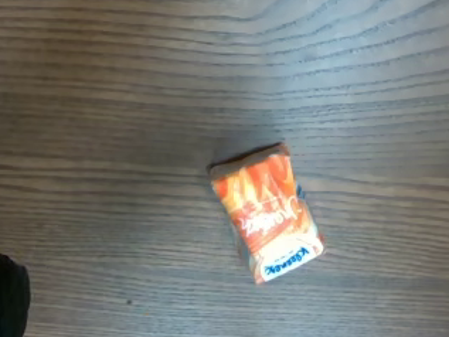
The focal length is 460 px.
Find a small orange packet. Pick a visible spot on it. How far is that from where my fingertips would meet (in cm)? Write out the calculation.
Where the fingertips would meet: pixel (236, 282), depth ≈ 9.5 cm
Small orange packet: pixel (254, 180), depth ≈ 27.5 cm
Ahead = object depth - fingertip depth = 27.5 - 9.5 = 18.0 cm
Right of the fingertips ≈ 0.9 cm
Down from the fingertips ≈ 0.3 cm
Total distance = sqrt(ahead^2 + right^2 + down^2) = sqrt(18.0^2 + 0.9^2 + 0.3^2) = 18.0 cm
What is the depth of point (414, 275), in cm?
32.4
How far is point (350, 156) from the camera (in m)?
0.309
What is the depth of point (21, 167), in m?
0.295
